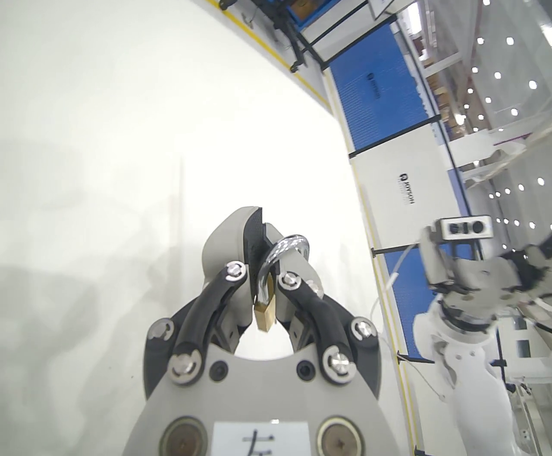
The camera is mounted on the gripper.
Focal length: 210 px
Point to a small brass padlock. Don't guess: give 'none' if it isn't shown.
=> <265, 314>
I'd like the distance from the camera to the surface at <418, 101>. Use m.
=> 2.31 metres
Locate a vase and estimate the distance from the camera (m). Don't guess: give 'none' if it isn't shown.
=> none
